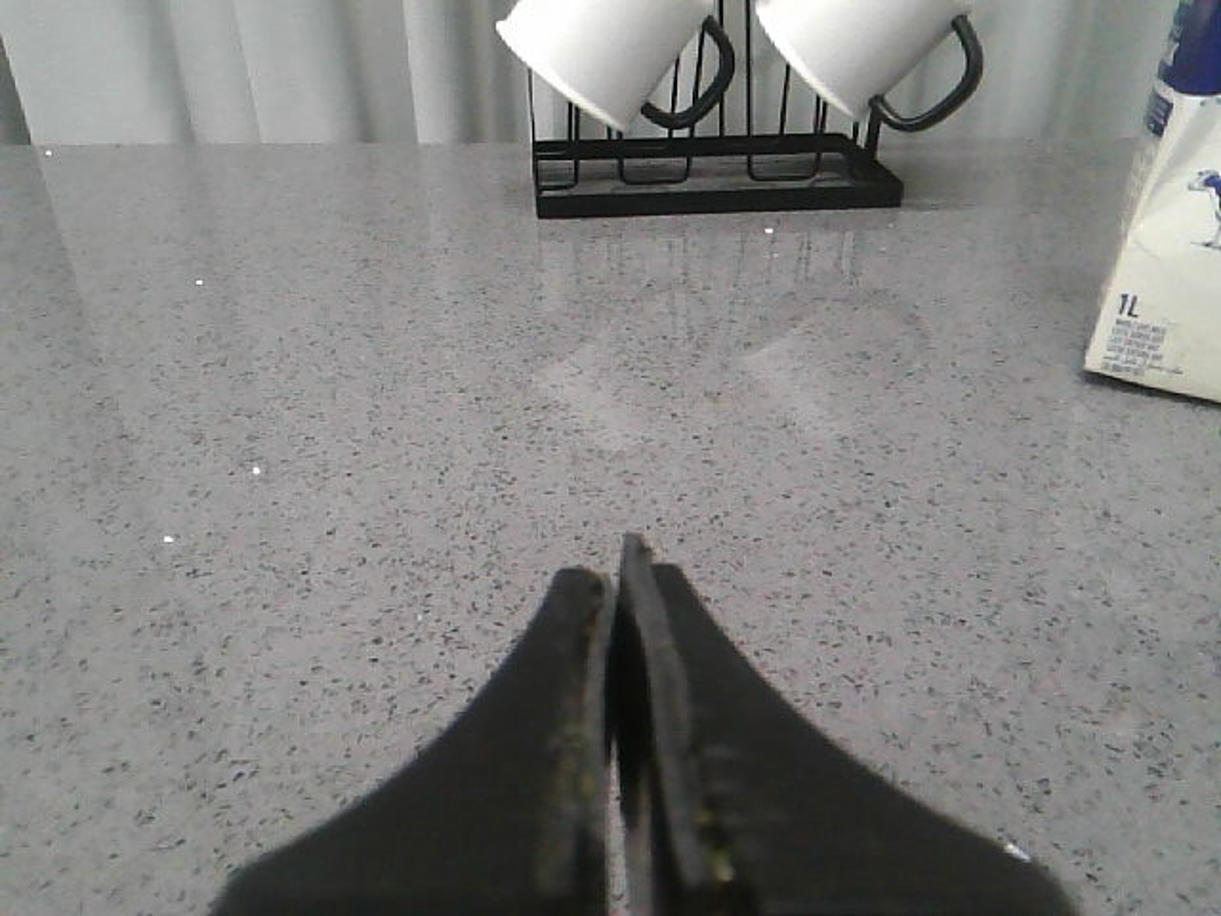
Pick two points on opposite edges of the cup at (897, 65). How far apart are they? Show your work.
Actual size: about 10.0 cm
Edges: (792, 65), (981, 65)
Apparent size = 981 - 792 = 189 px
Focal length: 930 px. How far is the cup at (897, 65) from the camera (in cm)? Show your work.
Distance from the camera = focal length * actual size / apparent size = 930 * 10.0 / 189 = 49.2 cm
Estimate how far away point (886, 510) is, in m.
0.307
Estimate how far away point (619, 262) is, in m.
0.502
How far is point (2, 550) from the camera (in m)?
0.293
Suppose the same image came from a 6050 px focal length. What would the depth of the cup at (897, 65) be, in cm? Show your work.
Distance from the camera = focal length * actual size / apparent size = 6050 * 10.0 / 189 = 320.1 cm
